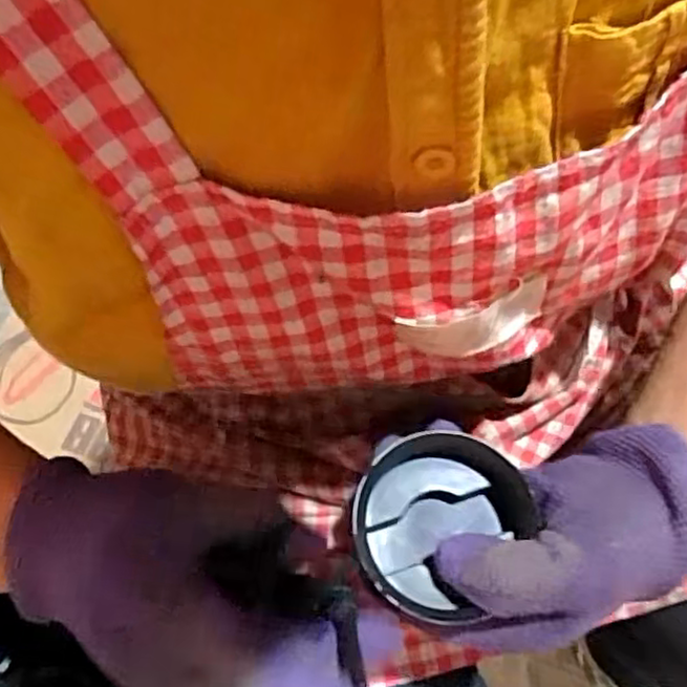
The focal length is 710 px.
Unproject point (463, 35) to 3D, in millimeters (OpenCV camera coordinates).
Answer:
(31, -81, 188)

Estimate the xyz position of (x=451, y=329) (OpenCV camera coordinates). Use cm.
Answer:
(4.2, -0.5, 27.5)

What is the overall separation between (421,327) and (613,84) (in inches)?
4.11

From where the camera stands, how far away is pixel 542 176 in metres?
0.228

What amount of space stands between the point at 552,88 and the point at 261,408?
25.2 centimetres

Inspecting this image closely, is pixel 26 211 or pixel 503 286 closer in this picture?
pixel 26 211

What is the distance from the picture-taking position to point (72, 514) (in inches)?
10.06

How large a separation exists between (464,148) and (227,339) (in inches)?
4.87

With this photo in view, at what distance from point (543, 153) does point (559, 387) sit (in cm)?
18.2

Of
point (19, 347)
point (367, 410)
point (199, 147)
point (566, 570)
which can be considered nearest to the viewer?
point (199, 147)

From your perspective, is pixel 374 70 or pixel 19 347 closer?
pixel 374 70

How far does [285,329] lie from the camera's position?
28.6 centimetres

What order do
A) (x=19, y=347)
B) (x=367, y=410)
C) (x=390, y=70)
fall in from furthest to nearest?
1. (x=19, y=347)
2. (x=367, y=410)
3. (x=390, y=70)

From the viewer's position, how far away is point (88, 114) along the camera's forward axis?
200mm

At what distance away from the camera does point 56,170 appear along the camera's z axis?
0.206m

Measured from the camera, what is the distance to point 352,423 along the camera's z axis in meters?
0.419

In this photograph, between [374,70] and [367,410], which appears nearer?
[374,70]

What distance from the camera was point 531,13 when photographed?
20.6 centimetres

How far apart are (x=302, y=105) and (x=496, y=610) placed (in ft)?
0.646

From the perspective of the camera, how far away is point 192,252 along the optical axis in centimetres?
24.9

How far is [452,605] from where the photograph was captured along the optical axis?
11.62 inches

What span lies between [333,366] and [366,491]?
5.5 centimetres

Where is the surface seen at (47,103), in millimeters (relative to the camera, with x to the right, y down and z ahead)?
(-80, -65, 193)
